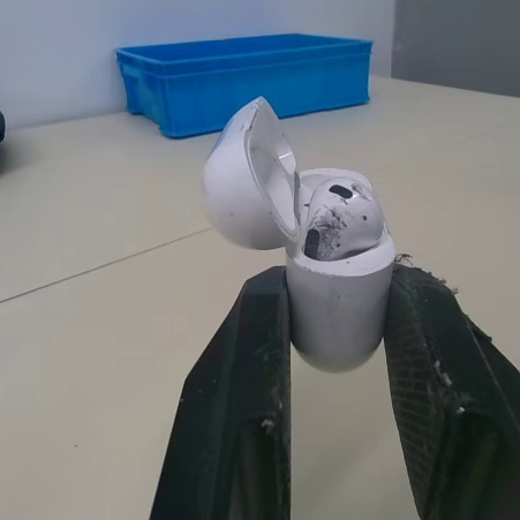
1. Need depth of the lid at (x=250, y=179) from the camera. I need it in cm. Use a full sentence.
The lid at (x=250, y=179) lies at roughly 6.8 cm from the camera.
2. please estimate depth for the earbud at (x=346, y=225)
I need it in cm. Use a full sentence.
Seen from the camera, the earbud at (x=346, y=225) lies at a depth of 7.7 cm.
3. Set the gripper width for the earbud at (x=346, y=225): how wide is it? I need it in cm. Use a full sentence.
The span of the earbud at (x=346, y=225) from edge to edge is 1.4 cm.
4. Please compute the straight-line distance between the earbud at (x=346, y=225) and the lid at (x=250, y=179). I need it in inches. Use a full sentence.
The segment joining the earbud at (x=346, y=225) and the lid at (x=250, y=179) has a length of 0.8 in.
